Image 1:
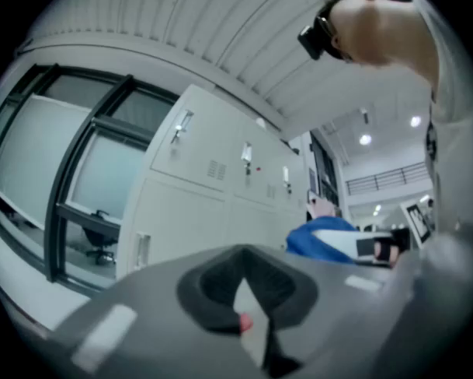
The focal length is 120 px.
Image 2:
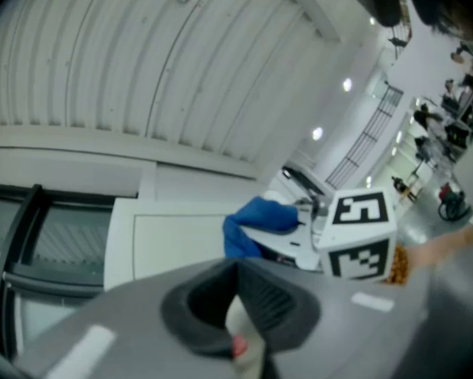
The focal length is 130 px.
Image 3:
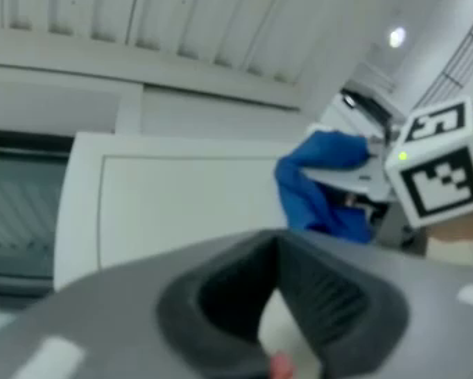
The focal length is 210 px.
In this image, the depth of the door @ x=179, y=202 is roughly 0.196 m.
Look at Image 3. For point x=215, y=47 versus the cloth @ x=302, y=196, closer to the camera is the cloth @ x=302, y=196.
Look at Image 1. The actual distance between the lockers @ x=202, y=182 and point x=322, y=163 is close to 4.814 m.
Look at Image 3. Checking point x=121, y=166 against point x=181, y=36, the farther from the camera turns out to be point x=181, y=36.
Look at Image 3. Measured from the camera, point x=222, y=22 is 0.946 m away.
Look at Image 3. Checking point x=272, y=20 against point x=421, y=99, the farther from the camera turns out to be point x=421, y=99.
